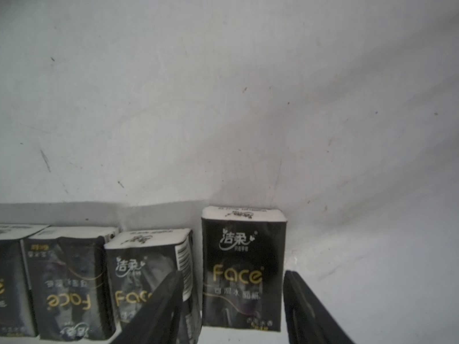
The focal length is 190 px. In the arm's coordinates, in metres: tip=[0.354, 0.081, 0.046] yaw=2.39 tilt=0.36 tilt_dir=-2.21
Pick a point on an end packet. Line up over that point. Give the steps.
End packet: at (244, 263)
Where the gripper would land: (236, 271)
Gap right in the picture ≈ 0.004 m
Gap up in the picture ≈ 0.004 m
Picture right, in the arm's axes = (cos(yaw), sin(yaw)) = (cos(2.39), sin(2.39)) = (-0.731, 0.683)
Picture up, in the arm's axes = (-sin(yaw), cos(yaw)) = (-0.683, -0.731)
Move = gap right × picture right + gap up × picture up = 0.004 × (-0.731, 0.683) + 0.004 × (-0.683, -0.731) = (-0.006, 0.000) m
New position = tip + move = (0.354, 0.081) + (-0.006, 0.000) = (0.348, 0.081) m
Length of the move = √((-0.006)² + 0.000²) = 0.006 m
Lined up before the move (within 0.02 m)? 0.006 < 0.02, so yes
